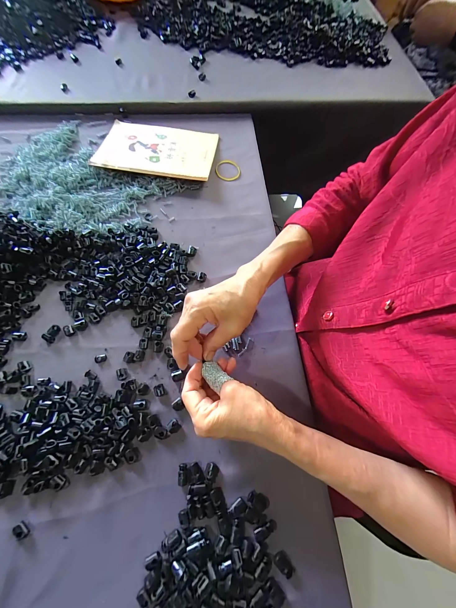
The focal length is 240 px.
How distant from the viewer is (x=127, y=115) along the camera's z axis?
492 mm

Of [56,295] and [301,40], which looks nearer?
[56,295]

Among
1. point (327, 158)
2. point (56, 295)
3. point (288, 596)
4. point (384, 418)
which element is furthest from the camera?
point (327, 158)

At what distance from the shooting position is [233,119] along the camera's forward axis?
51.2cm

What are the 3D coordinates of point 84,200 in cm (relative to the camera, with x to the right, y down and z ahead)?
(-23.8, -17.2, 39.5)

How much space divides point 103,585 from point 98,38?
3.267 feet

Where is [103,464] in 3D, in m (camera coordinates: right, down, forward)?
(-0.142, 0.183, 0.270)

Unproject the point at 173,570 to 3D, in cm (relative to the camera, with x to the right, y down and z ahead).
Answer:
(-5.4, 26.7, 23.8)

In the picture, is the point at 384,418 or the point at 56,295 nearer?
the point at 384,418

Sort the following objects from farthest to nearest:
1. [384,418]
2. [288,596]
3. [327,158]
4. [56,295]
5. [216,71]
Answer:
1. [327,158]
2. [216,71]
3. [56,295]
4. [288,596]
5. [384,418]

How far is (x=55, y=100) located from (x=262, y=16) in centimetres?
57.4

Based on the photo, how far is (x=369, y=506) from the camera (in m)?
0.22

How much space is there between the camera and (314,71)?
56.7 centimetres

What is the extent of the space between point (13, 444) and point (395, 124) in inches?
36.78

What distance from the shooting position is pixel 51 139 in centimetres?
44.7

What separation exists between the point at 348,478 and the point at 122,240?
0.41 metres

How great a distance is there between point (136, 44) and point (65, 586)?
3.137 ft

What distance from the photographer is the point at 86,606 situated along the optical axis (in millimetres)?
234

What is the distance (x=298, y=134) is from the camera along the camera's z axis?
1.753 feet

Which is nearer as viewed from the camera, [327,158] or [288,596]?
[288,596]

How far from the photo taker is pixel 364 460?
233 mm

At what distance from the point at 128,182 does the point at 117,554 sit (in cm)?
51.5

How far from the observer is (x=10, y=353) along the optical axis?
0.31 meters
